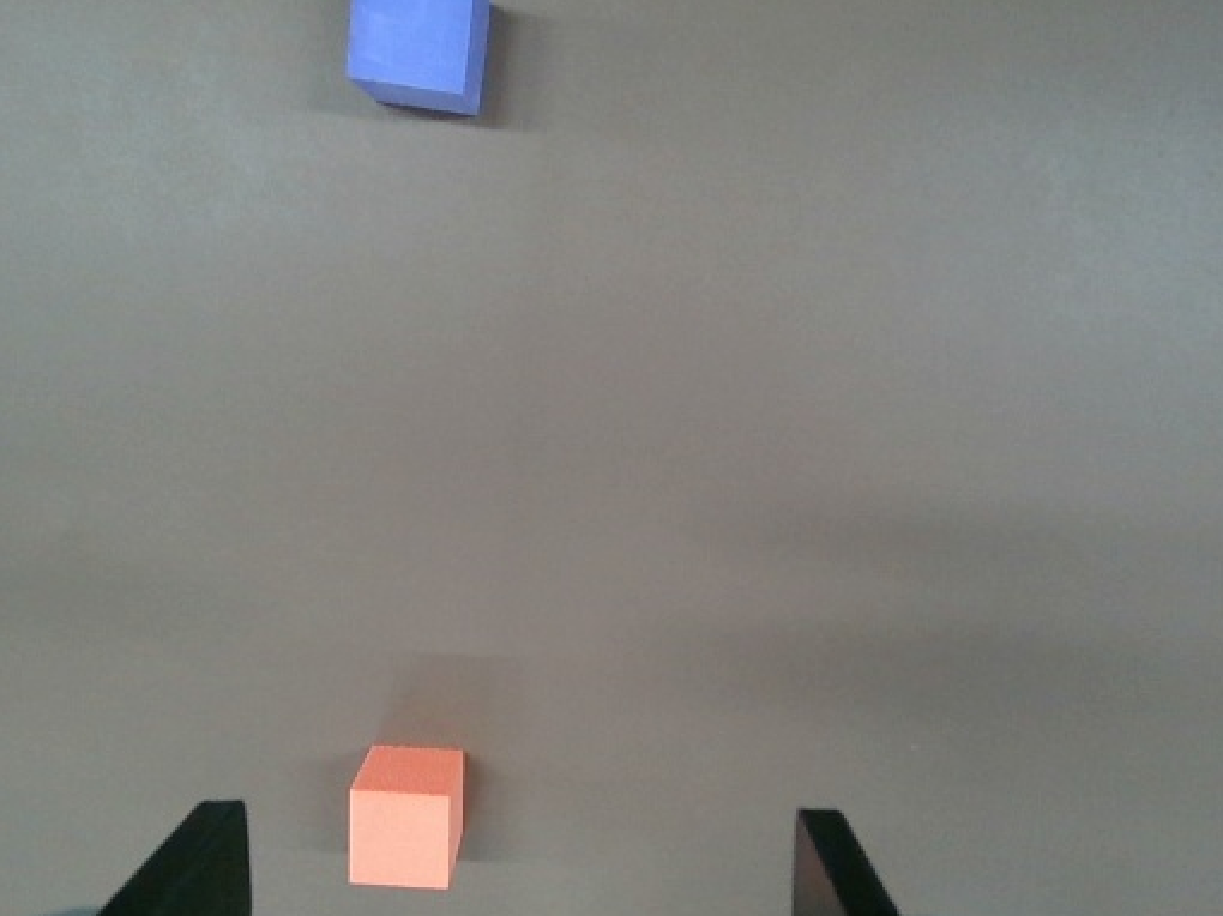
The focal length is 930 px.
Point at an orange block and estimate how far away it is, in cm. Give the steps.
Location: (406, 790)
Endpoints: (402, 887), (409, 748)
Size in the image = √((409 − 402)² + (887 − 748)²) = 139 px
True size ≈ 8.2 cm
Depth = focal length × true size ÷ size in the image = 930 × 8.2 ÷ 139 = 54.9 cm
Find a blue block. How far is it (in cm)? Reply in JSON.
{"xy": [418, 5], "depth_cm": 45.3}
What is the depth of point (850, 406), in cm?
55.6
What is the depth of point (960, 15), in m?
0.510
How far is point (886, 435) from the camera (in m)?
0.560
